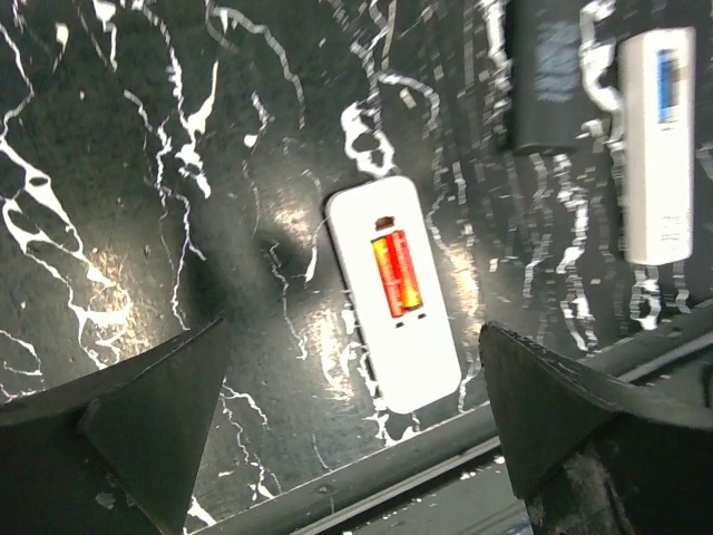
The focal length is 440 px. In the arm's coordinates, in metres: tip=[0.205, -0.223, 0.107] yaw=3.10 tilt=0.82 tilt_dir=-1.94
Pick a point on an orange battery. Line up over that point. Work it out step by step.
Orange battery: pixel (387, 264)
Where the gripper would land: (297, 289)
Offset right in the image: about 0.044 m
Offset up in the image: about 0.015 m
Image right, in the arm's axes = (cos(yaw), sin(yaw)) = (cos(3.10), sin(3.10)) = (-0.999, 0.042)
Image up, in the arm's axes = (-sin(yaw), cos(yaw)) = (-0.042, -0.999)
Move = offset right * image right + offset up * image up = 0.044 * (-0.999, 0.042) + 0.015 * (-0.042, -0.999) = (-0.045, -0.013) m
Target = tip + move = (0.205, -0.223) + (-0.045, -0.013) = (0.160, -0.236) m
Length of the move = sqrt((-0.045)^2 + (-0.013)^2) = 0.047 m
Already lined up (within 0.02 m)? 0.047 >= 0.02, so no
